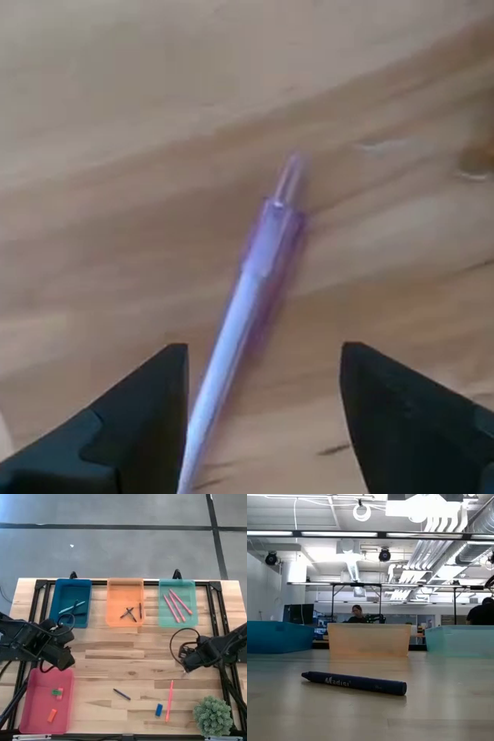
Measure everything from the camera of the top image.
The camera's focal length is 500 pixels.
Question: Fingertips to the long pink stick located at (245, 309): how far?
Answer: 0.036 metres

